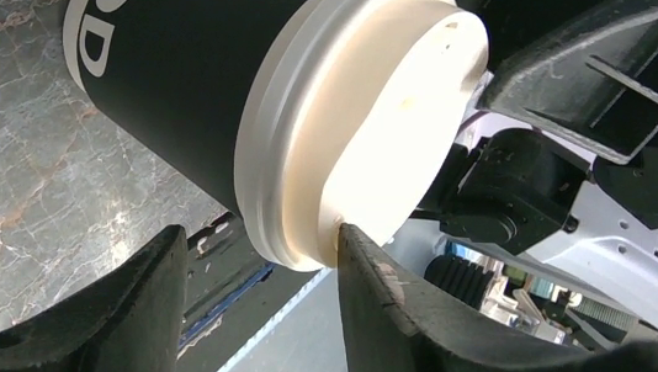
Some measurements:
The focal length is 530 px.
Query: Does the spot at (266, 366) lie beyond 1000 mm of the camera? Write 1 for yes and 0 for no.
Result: 0
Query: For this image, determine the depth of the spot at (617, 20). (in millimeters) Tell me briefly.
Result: The spot at (617, 20) appears at a camera distance of 157 mm.
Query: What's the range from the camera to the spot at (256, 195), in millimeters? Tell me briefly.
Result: The depth of the spot at (256, 195) is 127 mm.
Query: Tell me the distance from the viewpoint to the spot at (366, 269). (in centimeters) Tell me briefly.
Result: The estimated depth of the spot at (366, 269) from the camera is 11.0 cm.
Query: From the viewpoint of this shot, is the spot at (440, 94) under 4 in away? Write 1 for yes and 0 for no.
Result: 0
